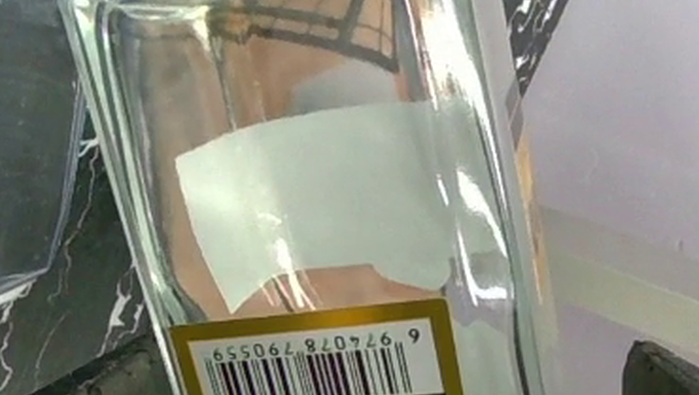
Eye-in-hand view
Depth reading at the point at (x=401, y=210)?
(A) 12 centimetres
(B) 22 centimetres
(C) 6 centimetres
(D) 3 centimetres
A
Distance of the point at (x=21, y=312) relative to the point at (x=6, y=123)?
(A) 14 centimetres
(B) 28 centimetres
A
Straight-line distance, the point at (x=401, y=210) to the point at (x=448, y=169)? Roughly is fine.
1 centimetre.
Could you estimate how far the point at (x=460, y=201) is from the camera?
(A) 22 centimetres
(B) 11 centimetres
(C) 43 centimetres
B
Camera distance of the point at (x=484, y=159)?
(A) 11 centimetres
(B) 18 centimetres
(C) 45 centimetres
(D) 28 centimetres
A
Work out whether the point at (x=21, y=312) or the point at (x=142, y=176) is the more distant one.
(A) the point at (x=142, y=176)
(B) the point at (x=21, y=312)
B
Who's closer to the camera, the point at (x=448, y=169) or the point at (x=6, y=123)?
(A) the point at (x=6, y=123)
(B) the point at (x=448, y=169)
B
